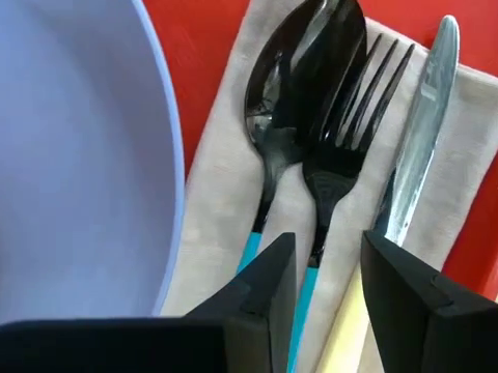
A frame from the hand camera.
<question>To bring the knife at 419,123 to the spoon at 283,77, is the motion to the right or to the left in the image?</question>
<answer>Left.</answer>
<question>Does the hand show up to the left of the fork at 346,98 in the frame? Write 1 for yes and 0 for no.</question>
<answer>1</answer>
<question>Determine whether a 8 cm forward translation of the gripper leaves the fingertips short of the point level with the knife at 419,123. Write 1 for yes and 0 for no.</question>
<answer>0</answer>
